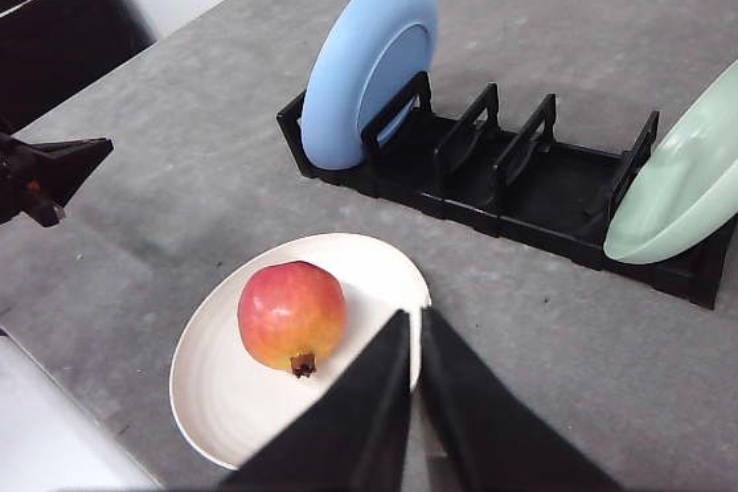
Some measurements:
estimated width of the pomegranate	0.07 metres
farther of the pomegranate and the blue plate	the blue plate
